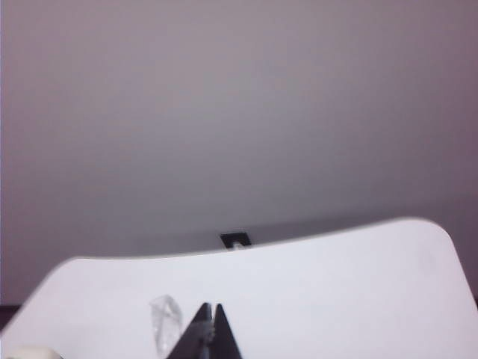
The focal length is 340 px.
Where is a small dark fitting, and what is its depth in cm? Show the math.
Location: (236, 240)
Opposite edges: (222, 242), (249, 238)
Apparent size = sqrt((249 - 222)**2 + (242 - 238)**2) = 27 px
True size ~ 8.6 cm
Distance = focal length * true size / apparent size = 340 * 8.6 / 27 = 108.3 cm
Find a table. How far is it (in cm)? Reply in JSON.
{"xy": [336, 284], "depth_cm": 45.1}
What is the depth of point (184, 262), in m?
0.592
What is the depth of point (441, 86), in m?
0.648
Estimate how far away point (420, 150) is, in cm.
73.4
